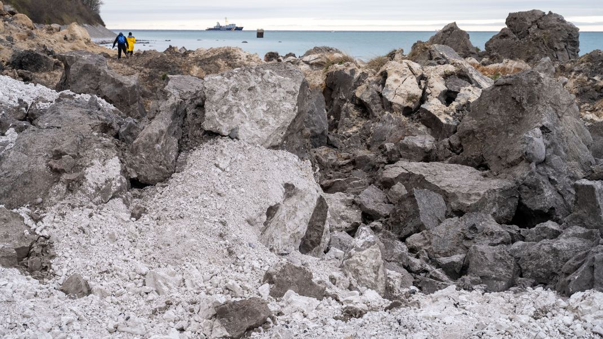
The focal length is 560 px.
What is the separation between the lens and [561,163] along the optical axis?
393 inches

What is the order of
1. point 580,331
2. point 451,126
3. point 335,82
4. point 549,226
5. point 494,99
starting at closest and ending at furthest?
point 580,331 < point 549,226 < point 494,99 < point 451,126 < point 335,82

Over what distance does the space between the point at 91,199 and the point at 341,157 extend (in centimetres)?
765

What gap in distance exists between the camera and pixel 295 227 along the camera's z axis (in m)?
7.29

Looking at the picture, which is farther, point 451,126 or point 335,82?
point 335,82

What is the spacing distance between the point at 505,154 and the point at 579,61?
40.4 ft

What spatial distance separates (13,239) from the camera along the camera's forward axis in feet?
19.4

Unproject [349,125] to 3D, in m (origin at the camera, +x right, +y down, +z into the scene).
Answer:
(1.35, -1.24, 15.75)

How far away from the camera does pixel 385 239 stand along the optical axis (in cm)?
844

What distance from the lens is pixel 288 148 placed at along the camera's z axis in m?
8.20

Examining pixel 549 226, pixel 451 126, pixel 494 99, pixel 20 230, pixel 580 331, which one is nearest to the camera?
pixel 580 331

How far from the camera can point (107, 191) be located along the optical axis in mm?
6785

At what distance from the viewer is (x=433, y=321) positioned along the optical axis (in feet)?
17.0

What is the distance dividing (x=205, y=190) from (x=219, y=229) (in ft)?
2.18

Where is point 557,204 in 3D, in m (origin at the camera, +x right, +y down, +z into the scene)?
(4.19, 0.57, 9.24)

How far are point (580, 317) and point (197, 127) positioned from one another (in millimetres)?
5351

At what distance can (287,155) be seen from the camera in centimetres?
803

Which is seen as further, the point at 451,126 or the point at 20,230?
the point at 451,126

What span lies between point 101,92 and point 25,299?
23.1 feet

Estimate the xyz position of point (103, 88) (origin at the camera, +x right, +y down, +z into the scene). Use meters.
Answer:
(-4.05, -1.67, 11.53)

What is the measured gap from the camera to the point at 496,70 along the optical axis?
811 inches

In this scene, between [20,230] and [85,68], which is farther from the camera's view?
[85,68]

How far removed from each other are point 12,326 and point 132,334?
38.2 inches
